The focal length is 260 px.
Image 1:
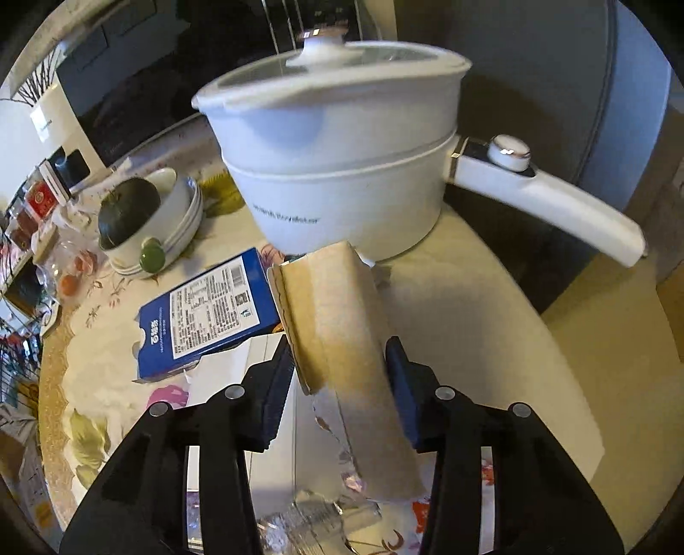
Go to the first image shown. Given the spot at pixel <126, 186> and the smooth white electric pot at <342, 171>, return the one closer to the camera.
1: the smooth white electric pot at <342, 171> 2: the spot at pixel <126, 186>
1
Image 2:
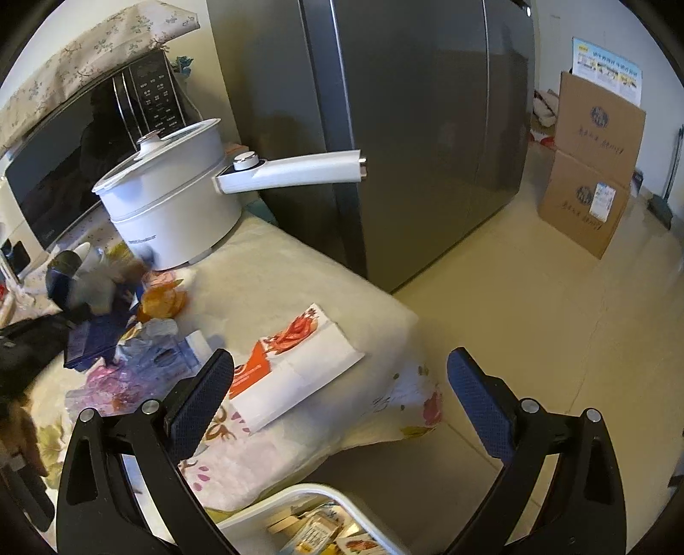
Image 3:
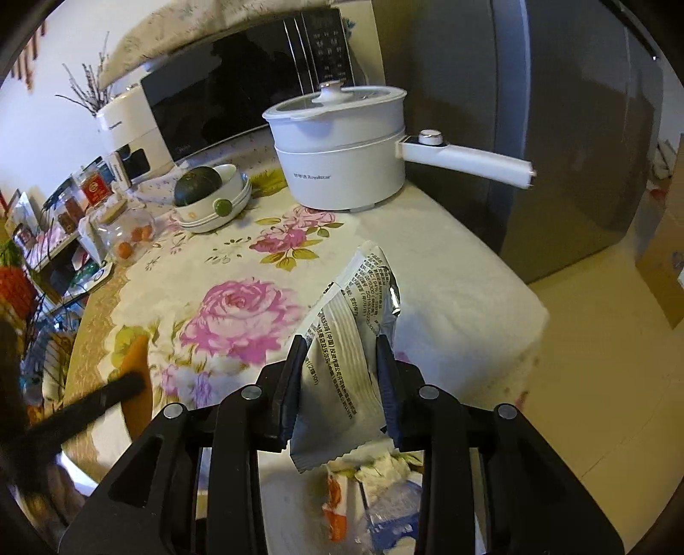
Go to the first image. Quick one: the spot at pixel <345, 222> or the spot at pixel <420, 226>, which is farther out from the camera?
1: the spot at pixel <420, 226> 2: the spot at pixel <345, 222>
1
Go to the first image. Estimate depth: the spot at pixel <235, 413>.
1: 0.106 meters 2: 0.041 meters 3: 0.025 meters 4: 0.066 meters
4
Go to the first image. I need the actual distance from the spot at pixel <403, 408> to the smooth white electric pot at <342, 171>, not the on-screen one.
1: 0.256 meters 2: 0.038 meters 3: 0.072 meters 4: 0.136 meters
4
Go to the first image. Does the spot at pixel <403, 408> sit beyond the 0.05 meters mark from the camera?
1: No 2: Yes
2
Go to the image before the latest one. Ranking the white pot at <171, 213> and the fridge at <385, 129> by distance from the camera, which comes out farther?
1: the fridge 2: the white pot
1
